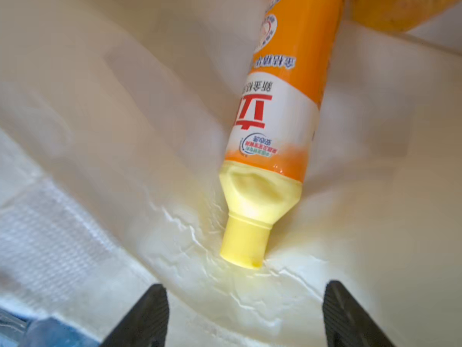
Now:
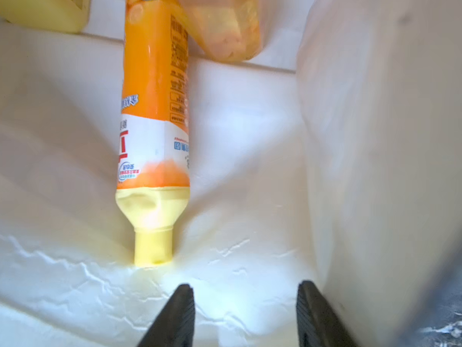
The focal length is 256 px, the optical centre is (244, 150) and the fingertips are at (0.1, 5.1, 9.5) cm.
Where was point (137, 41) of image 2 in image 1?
out of view
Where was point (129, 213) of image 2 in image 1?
[237, 194]
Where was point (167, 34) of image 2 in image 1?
out of view
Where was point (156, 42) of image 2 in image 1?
out of view
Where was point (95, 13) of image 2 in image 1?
out of view
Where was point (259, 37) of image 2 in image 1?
[443, 3]
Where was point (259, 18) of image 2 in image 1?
out of view
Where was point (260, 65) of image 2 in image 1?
[417, 38]
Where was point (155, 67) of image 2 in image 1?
[316, 27]
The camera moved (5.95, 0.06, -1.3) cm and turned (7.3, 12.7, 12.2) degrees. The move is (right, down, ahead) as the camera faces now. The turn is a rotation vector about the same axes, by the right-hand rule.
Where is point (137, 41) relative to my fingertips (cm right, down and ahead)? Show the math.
In image 1: out of view, so can't triangulate
Depth by eye: about 19.7 cm
Right of the camera: about -8.3 cm
Down from the camera: about -7.8 cm
Offset = (right, down, depth) - fingertips = (-8.3, -7.8, 19.7) - (0.1, 5.1, 9.5) = (-8.4, -12.9, 10.2) cm
Between the fingers? no
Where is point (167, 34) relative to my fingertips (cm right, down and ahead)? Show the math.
In image 1: out of view, so can't triangulate
Depth by eye: about 20.2 cm
Right of the camera: about -6.1 cm
Down from the camera: about -8.6 cm
Offset = (right, down, depth) - fingertips = (-6.1, -8.6, 20.2) - (0.1, 5.1, 9.5) = (-6.2, -13.7, 10.7) cm
Between the fingers? no
